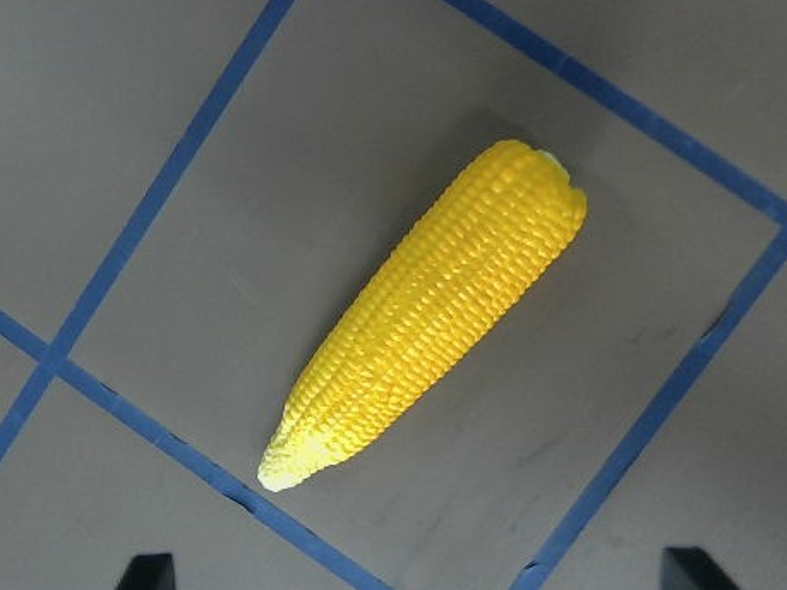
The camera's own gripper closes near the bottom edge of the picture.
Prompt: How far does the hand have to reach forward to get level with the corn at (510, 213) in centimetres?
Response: 14.8 centimetres

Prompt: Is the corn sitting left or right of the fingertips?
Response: right

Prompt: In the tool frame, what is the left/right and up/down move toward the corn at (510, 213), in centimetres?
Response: 4.8 centimetres right; 6.9 centimetres up

